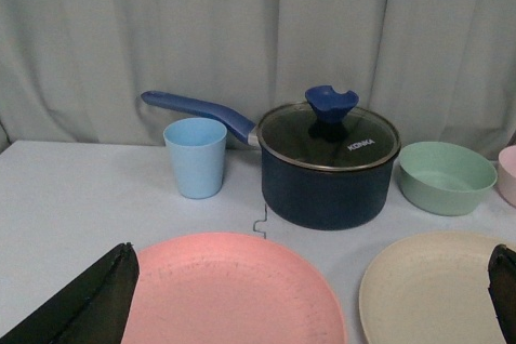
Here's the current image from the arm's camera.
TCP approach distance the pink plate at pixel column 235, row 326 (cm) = 18.1
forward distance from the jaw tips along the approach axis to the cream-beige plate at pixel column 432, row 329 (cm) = 17.5
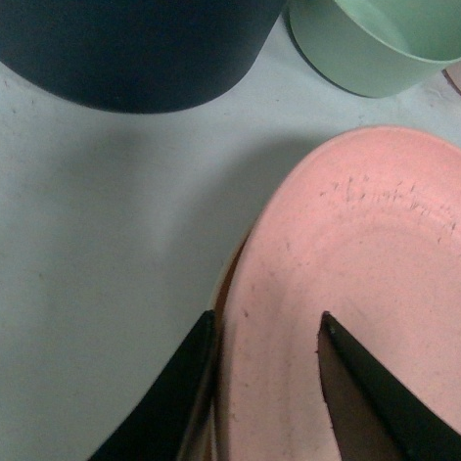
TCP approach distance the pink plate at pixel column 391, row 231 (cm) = 7.8
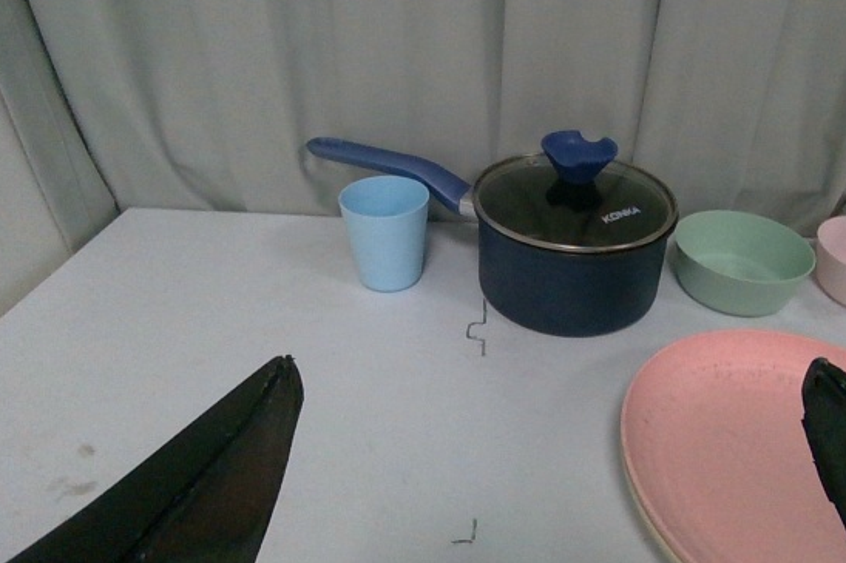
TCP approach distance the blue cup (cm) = 36.8
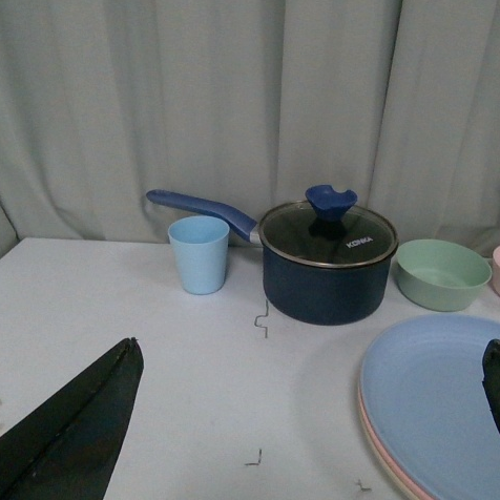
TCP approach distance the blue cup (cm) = 36.7
